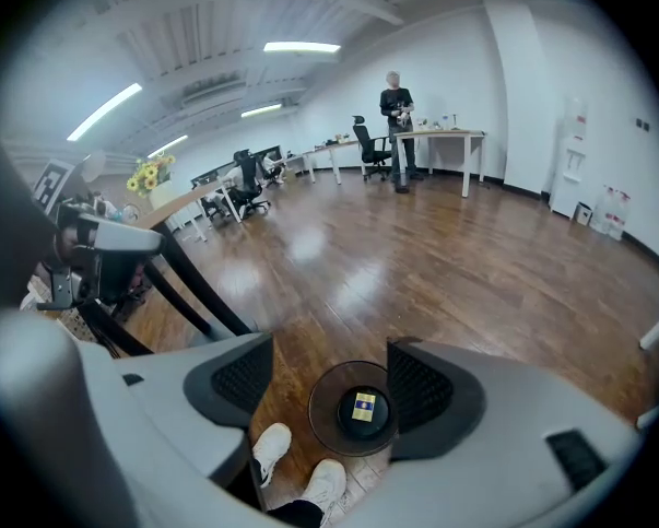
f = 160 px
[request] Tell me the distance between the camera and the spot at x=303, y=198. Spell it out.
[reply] two hundred sixty-seven centimetres
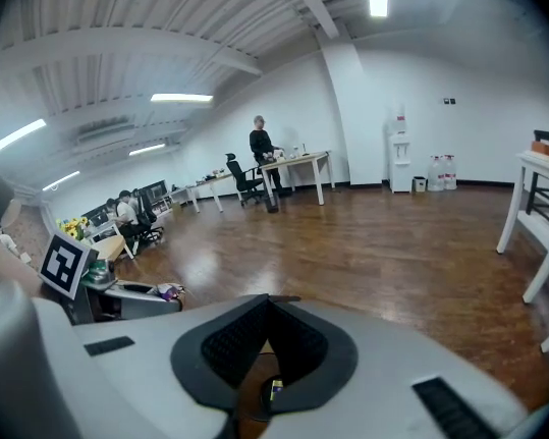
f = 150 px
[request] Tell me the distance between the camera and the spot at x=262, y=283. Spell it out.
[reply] one hundred nine centimetres
